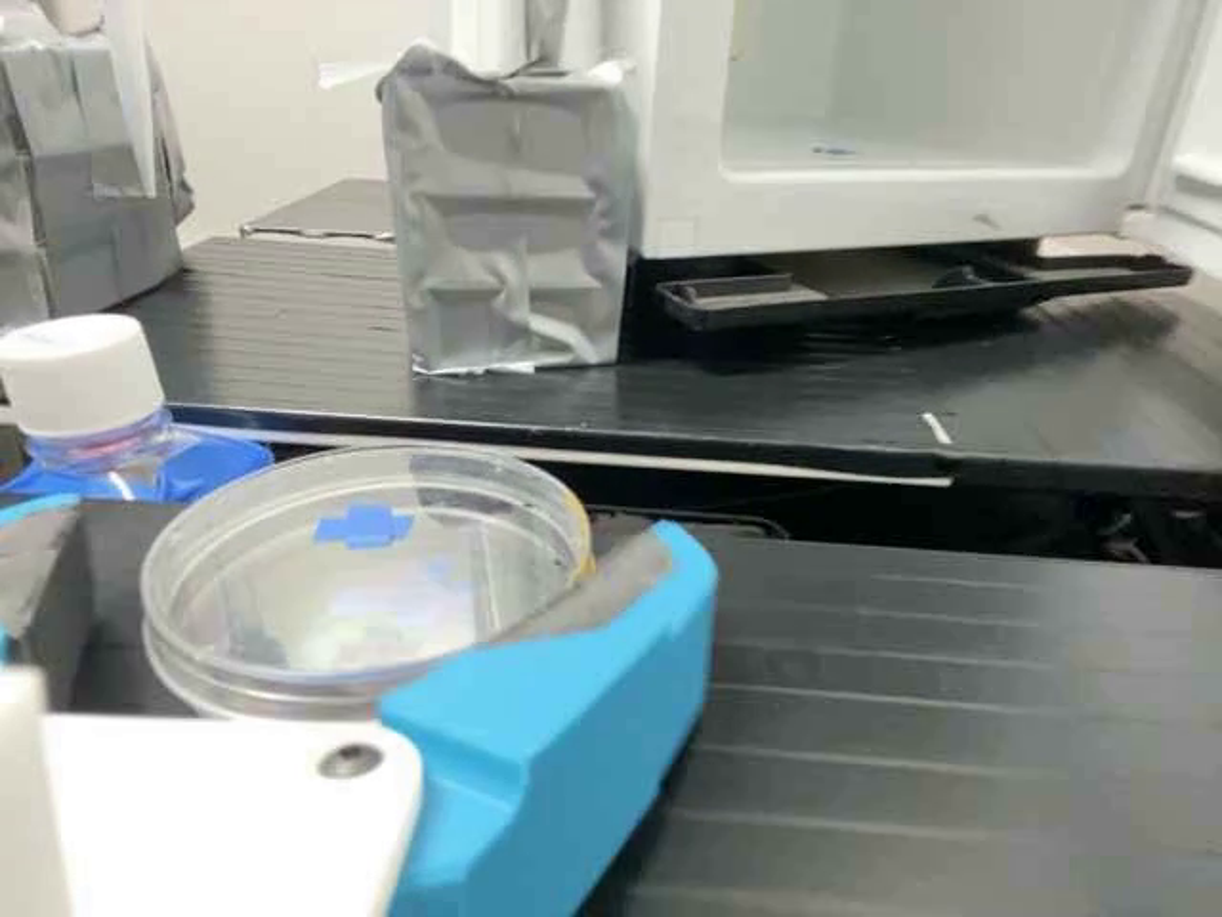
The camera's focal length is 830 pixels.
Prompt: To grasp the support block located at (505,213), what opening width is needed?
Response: 9.4 centimetres

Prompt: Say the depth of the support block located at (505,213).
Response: 32.3 centimetres

